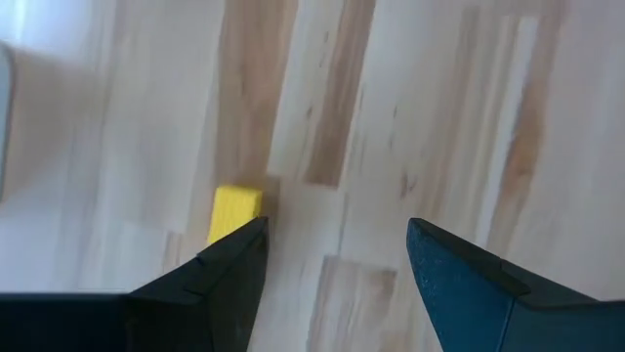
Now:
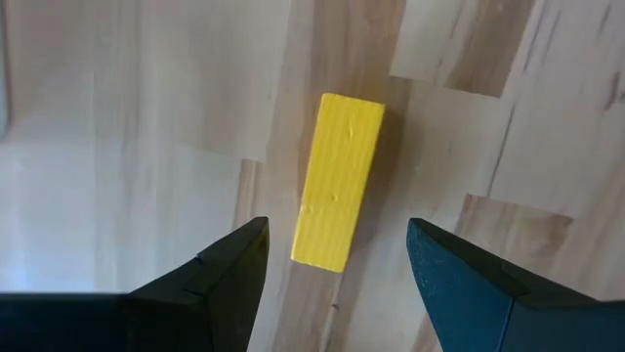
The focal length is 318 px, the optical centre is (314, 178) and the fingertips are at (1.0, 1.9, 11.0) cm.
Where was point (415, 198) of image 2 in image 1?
[288, 262]
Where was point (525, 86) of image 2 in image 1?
[352, 181]
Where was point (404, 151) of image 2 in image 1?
[279, 225]
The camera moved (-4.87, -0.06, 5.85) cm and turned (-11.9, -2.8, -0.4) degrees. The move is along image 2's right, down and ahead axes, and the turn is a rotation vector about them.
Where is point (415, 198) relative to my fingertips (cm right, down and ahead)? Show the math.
Same point in image 1: (288, 262)
Lens distortion: small
With the camera's turn undone = (288, 262) rotated by (11.9, 2.8, 0.4) degrees = (304, 194)
Disparity in x = 304 - 415 = -111 px
Pixels from centre = 304 - 314 = -10 px
Depth = (focal length × move right - pixels from centre × move ahead) / disparity = (318 × (-4.87) - (-10) × 5.85) / (-111) = (-1548.66 - (-58.5)) / (-111) = -1490.16 / (-111) = 13.4 cm
Right of the camera = (x - centre x) × depth / focal length = (415 - 314) × 13.4 / 318 = 4.3 cm
Down from the camera = (y - centre y) × depth / focal length = (198 - 178) × 13.4 / 318 = 0.8 cm
Offset = (right, down, depth) - fingertips = (4.3, 0.8, 13.4) - (1.0, 1.9, 11.0) = (3.3, -1.1, 2.4) cm
Would the fingertips close on that exact spot? no
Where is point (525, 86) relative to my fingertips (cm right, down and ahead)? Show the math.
Same point in image 1: (352, 181)
Lens distortion: small
With the camera's turn undone = (352, 181) rotated by (11.9, 2.8, 0.4) degrees = (369, 114)
Disparity in x = 369 - 525 = -156 px
Pixels from centre = 369 - 314 = 55 px
Depth = (focal length × move right - pixels from centre × move ahead) / disparity = (318 × (-4.87) - 55 × 5.85) / (-156) = (-1548.66 - 321.75) / (-156) = -1870.41 / (-156) = 12.0 cm
Right of the camera = (x - centre x) × depth / focal length = (525 - 314) × 12.0 / 318 = 8.0 cm
Down from the camera = (y - centre y) × depth / focal length = (86 - 178) × 12.0 / 318 = -3.5 cm
Offset = (right, down, depth) - fingertips = (8.0, -3.5, 12.0) - (1.0, 1.9, 11.0) = (7.0, -5.4, 1.0) cm
Would the fingertips close on that exact spot? no
